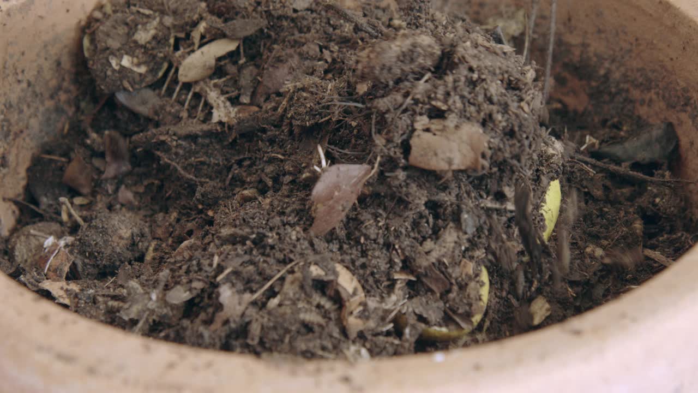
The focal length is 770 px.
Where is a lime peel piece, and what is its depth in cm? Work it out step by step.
Location: (551, 208)
Edge pixels: (546, 242), (555, 179)
Apparent size = sqrt((555 - 546)^2 + (242 - 179)^2) = 64 px
Actual size: about 2.5 cm
Distance = focal length * actual size / apparent size = 770 * 2.5 / 64 = 30.1 cm
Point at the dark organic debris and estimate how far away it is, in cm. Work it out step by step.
Location: (643, 146)
Edge pixels: (593, 156), (678, 138)
Apparent size = sqrt((678 - 593)^2 + (156 - 138)^2) = 87 px
Actual size: about 3.9 cm
Distance = focal length * actual size / apparent size = 770 * 3.9 / 87 = 34.5 cm
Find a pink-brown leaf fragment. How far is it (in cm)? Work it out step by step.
Location: (447, 146)
Edge pixels: (411, 147), (485, 144)
Apparent size = sqrt((485 - 411)^2 + (147 - 144)^2) = 74 px
Actual size: about 2.6 cm
Distance = focal length * actual size / apparent size = 770 * 2.6 / 74 = 27.1 cm
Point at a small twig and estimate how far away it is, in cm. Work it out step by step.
Location: (179, 168)
Edge pixels: (152, 151), (206, 182)
Apparent size = sqrt((206 - 152)^2 + (182 - 151)^2) = 62 px
Actual size: about 2.8 cm
Distance = focal length * actual size / apparent size = 770 * 2.8 / 62 = 34.8 cm
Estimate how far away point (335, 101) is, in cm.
29.7
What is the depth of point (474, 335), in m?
0.277
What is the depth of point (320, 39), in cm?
34.1
